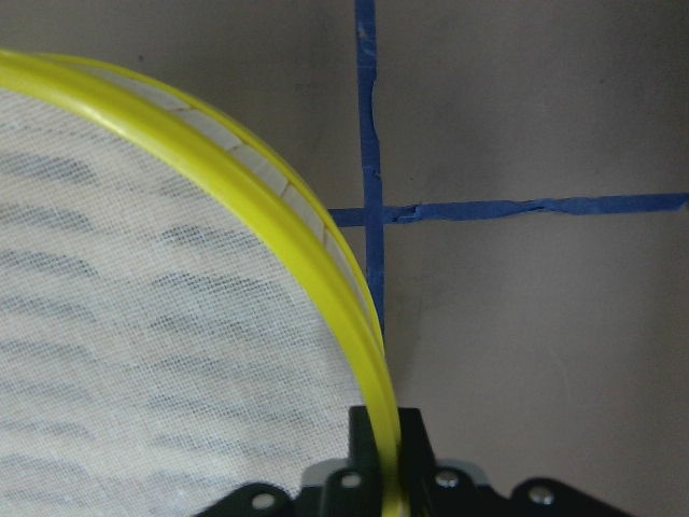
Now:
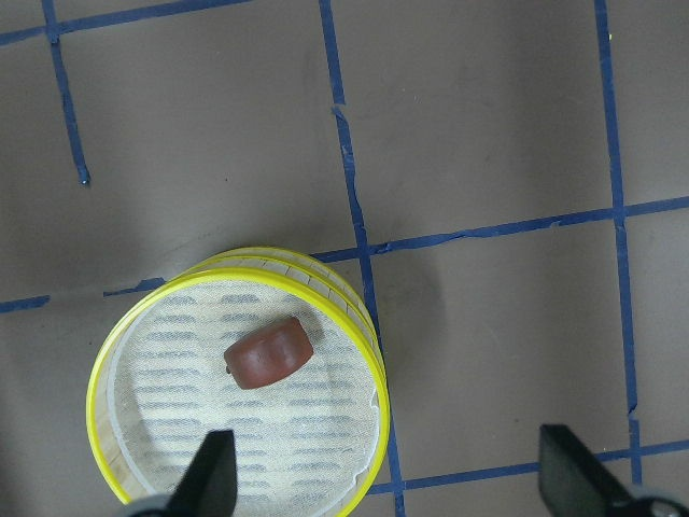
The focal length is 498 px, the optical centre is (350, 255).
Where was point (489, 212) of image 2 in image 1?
[589, 173]
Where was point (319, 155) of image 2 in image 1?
[316, 34]
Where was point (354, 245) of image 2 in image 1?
[360, 203]
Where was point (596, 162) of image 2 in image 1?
out of view
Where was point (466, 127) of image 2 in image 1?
[578, 19]
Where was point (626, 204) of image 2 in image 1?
out of view
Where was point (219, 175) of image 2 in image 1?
[128, 47]
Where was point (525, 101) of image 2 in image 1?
out of view
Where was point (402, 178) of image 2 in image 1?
[456, 95]
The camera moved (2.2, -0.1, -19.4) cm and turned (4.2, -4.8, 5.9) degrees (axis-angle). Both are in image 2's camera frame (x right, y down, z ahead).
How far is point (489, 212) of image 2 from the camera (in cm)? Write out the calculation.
In image 1: (589, 173)
Lens distortion: small
Without the rotation = (589, 173) rotated by (-4.2, 4.8, -5.9) degrees = (631, 180)
Parallax in x = 631 - 489 = 142 px
Pixels from centre = 631 - 350 = 281 px
Depth = (focal length * move right - pixels from centre * move ahead) / parallax = (498 * 2.2 - 281 * (-19.4)) / 142 = (1095.6 - (-5451.4)) / 142 = 6547 / 142 = 46.1 cm
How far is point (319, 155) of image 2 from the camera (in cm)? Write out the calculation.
In image 1: (316, 34)
Lens distortion: small
Without the rotation = (316, 34) rotated by (-4.2, 4.8, -5.9) degrees = (338, 79)
Parallax in y = 79 - 155 = -76 px
Pixels from centre = 79 - 255 = -176 px
Depth = (focal length * move down - pixels from centre * move ahead) / parallax = (498 * (-0.1) - (-176) * (-19.4)) / (-76) = (-49.8 - 3414.4) / (-76) = -3464.2 / (-76) = 45.6 cm
